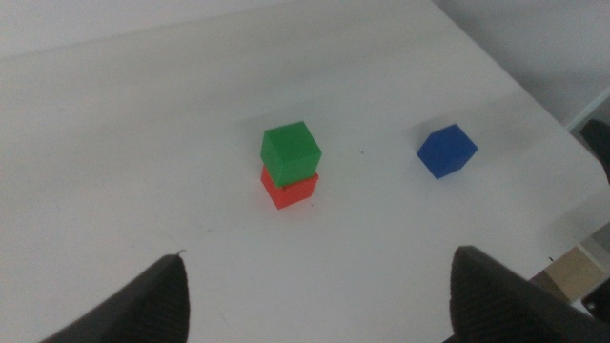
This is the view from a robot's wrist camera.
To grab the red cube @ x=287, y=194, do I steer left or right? Confirmed: left.
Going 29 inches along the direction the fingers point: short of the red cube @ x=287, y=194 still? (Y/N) N.
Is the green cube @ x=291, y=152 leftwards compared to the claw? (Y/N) Y.
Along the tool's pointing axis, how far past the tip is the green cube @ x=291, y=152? About 14 inches, forward only.
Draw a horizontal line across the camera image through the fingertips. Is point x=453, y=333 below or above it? Point x=453, y=333 appears below the fingertips in the camera image.
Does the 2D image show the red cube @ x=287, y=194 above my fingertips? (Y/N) Y.
